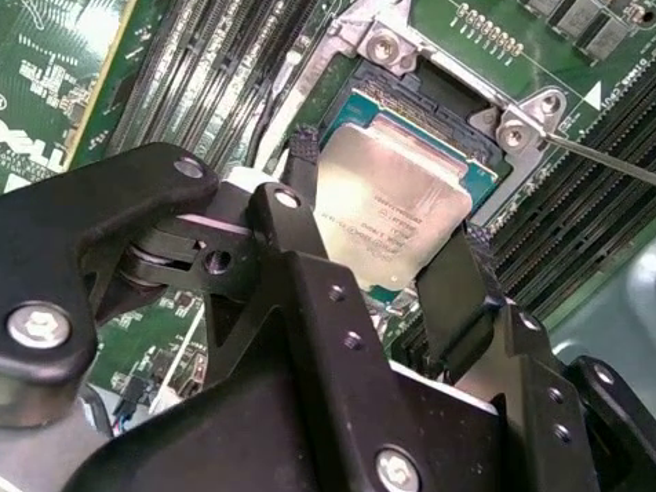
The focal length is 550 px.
proximity winner point (423, 484) vs point (144, 285) ... Point (423, 484)
straight-line distance point (144, 285) to point (534, 487) ... 7.3 cm
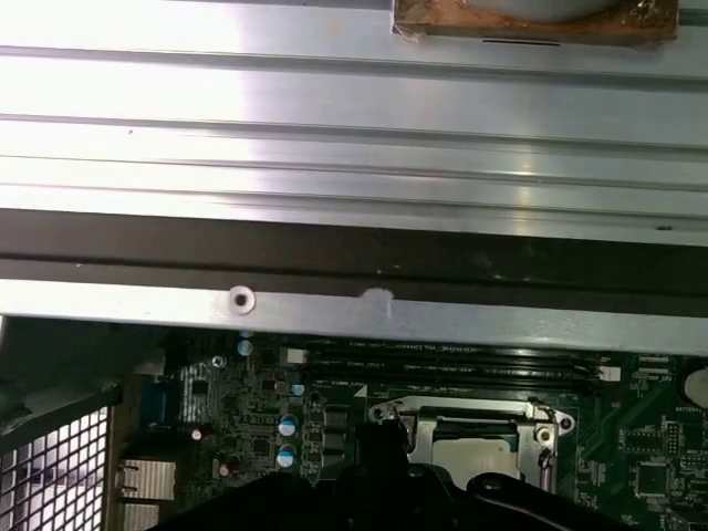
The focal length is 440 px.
proximity winner point (680, 117) vs point (580, 322) ... Point (580, 322)
straight-line distance point (662, 43) to point (680, 117) ... 4.4 cm
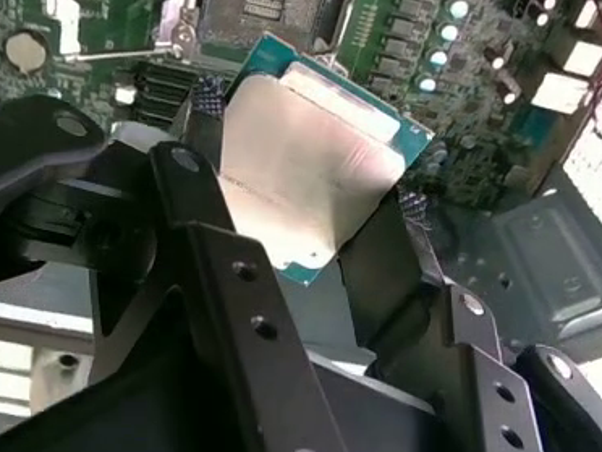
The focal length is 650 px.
proximity winner point (415, 18) vs point (175, 261) ... Point (175, 261)
straight-line distance point (190, 63) to point (531, 132) ... 18.7 cm
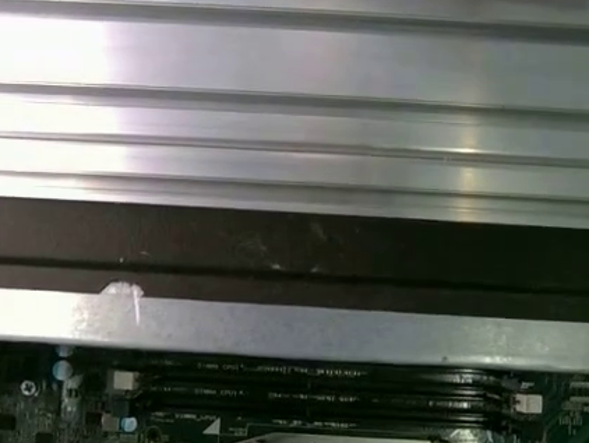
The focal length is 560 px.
proximity winner point (515, 338) vs point (427, 412) ... Point (515, 338)
straight-line distance point (515, 338) to point (427, 412) ... 15.6 cm
